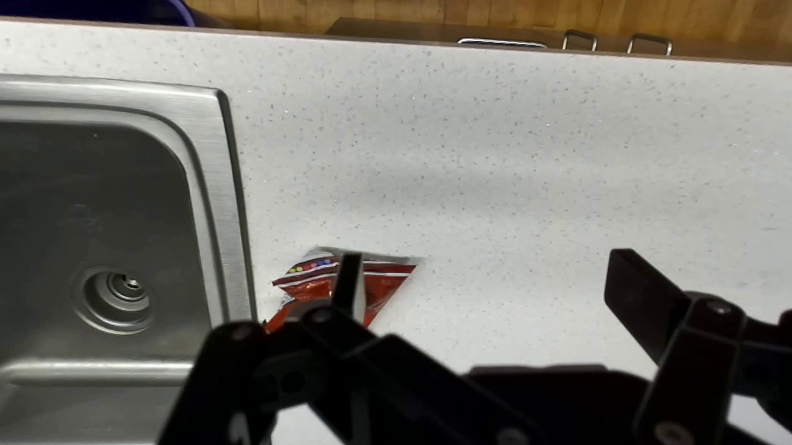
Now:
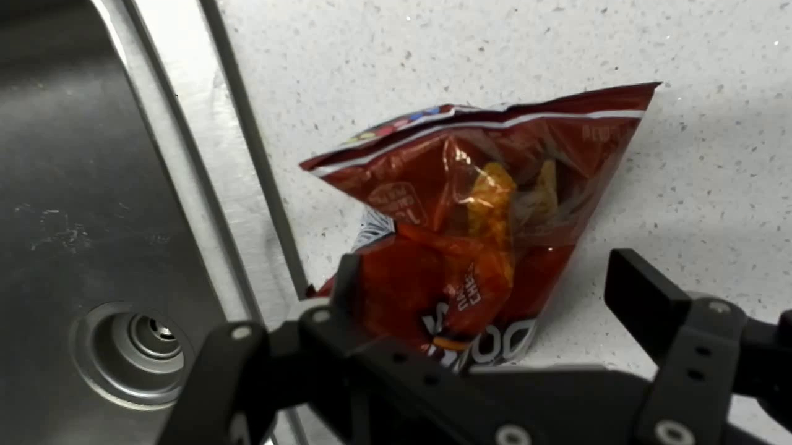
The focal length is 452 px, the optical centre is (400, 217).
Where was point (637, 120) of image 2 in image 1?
[405, 277]
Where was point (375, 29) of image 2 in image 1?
[312, 210]
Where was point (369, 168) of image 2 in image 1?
[298, 287]
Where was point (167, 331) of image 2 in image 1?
[133, 282]
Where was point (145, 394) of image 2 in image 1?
[115, 323]
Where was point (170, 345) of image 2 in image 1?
[135, 292]
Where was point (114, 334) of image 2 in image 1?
[97, 281]
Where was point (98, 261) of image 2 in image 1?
[105, 240]
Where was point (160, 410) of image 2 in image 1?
[124, 334]
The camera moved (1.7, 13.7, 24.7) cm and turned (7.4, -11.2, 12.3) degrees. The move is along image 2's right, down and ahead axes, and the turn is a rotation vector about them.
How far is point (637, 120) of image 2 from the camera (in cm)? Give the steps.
In image 1: (405, 277)
Lens distortion: small
Without the rotation = (405, 277) rotated by (-7.4, 11.2, -12.3) degrees = (515, 327)
Shift in y = 327 - 120 = 207 px
Pixels from centre = 327 - 217 = 110 px
Depth = (focal length * move down - pixels from centre * move ahead) / shift = (452 * 13.7 - 110 * 24.7) / 207 = (6192.4 - 2717) / 207 = 3475.4 / 207 = 16.8 cm
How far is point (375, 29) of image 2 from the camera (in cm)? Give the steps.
In image 1: (312, 210)
Lens distortion: small
Without the rotation = (312, 210) rotated by (-7.4, 11.2, -12.3) degrees = (407, 277)
Shift in y = 277 - 29 = 248 px
Pixels from centre = 277 - 217 = 60 px
Depth = (focal length * move down - pixels from centre * move ahead) / shift = (452 * 13.7 - 60 * 24.7) / 248 = (6192.4 - 1482) / 248 = 4710.4 / 248 = 19.0 cm
